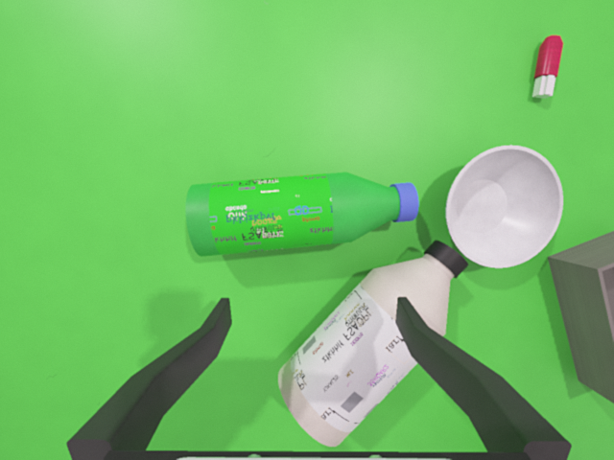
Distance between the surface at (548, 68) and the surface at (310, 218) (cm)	23.3
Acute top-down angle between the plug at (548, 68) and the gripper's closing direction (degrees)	85
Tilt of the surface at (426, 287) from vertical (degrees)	50
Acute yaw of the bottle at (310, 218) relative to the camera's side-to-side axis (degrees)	5
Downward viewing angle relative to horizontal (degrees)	81
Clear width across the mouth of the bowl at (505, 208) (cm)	9.0
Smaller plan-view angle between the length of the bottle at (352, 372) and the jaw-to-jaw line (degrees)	47
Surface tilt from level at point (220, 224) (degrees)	4
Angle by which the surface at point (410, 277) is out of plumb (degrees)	32
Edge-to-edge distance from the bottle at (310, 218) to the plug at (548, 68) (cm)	13.8
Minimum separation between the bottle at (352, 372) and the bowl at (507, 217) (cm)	0.7
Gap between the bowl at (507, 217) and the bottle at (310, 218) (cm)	2.6
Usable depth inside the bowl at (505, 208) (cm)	2.7
